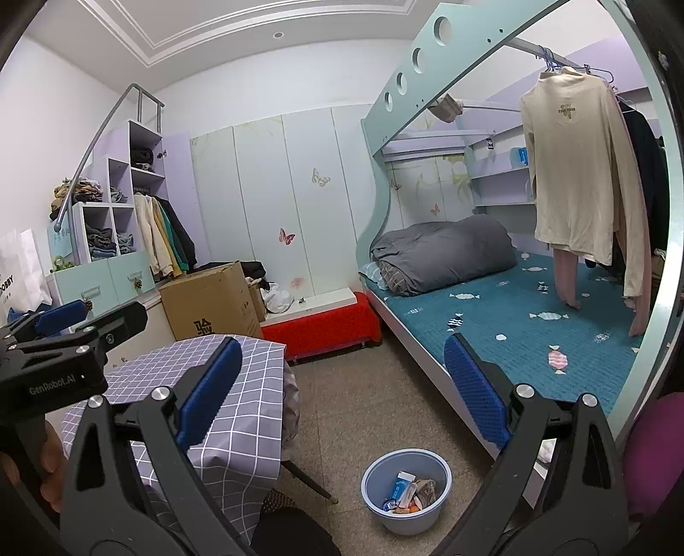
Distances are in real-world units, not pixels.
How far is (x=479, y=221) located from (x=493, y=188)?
60.8 centimetres

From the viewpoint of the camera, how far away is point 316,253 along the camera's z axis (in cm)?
201.1

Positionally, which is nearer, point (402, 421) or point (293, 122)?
point (402, 421)

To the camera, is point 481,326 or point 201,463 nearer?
point 201,463

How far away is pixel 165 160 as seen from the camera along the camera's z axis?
161.7 centimetres

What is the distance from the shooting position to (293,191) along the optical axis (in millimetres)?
1917

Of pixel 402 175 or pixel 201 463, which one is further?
pixel 402 175

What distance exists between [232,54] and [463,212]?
2.522 meters

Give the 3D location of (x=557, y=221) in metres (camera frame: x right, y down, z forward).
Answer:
(0.695, -0.137, 0.642)

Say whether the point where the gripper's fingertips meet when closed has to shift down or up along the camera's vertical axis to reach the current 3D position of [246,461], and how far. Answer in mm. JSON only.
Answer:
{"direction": "down", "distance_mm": 235}

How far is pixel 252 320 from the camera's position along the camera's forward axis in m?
1.474

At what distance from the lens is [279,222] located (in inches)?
76.23

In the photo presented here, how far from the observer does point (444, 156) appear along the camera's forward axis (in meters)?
2.025

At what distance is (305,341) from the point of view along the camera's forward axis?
1722 mm

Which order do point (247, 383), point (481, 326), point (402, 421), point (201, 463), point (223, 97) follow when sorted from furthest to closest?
point (223, 97), point (402, 421), point (481, 326), point (247, 383), point (201, 463)

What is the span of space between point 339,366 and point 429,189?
1543 mm

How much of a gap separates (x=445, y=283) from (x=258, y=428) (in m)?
1.326

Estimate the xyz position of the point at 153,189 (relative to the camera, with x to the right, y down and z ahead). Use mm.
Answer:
(-1498, -583, 1621)

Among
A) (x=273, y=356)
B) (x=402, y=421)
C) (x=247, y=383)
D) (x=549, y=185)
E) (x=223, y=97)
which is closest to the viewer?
(x=247, y=383)

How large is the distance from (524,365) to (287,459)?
27.94 inches

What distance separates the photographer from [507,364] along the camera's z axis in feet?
2.135

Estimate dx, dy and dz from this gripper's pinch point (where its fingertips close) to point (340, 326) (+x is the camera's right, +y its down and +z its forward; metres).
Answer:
(-0.028, 0.385, 1.614)

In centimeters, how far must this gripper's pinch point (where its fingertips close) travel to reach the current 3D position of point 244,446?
30.2

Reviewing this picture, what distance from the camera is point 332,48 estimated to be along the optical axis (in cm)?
178.1

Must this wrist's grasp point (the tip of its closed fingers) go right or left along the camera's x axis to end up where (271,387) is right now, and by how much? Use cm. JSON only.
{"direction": "left", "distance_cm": 12.6}

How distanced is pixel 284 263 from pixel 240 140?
1.038m

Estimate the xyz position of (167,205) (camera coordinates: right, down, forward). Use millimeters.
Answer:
(-1271, -423, 1563)
